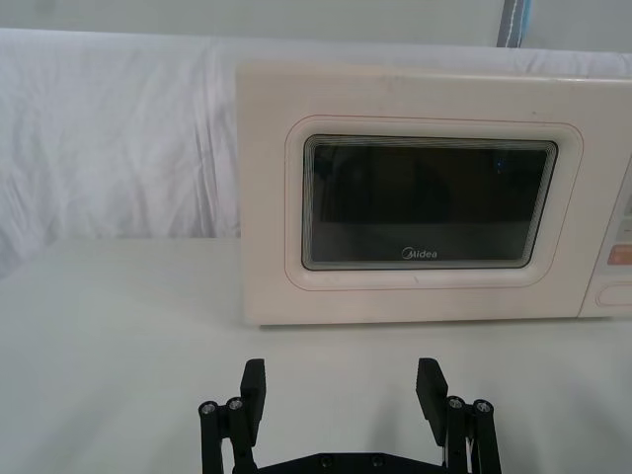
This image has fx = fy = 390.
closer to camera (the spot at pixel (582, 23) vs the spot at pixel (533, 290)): The spot at pixel (533, 290).
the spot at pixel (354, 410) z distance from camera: 0.31 m.
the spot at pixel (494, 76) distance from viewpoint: 0.32 m.
